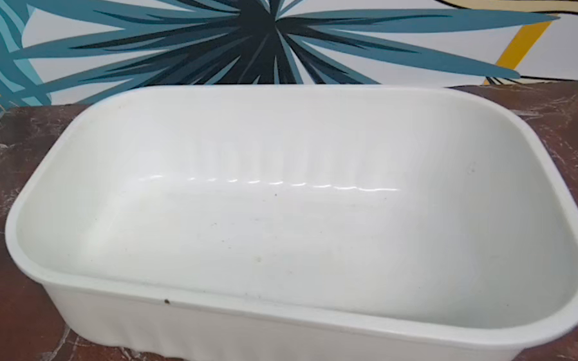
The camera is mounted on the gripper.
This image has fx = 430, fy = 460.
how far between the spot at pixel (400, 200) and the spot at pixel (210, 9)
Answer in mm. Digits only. 230
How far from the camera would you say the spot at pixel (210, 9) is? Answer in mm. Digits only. 407
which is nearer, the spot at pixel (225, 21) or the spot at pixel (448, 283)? spot at pixel (448, 283)
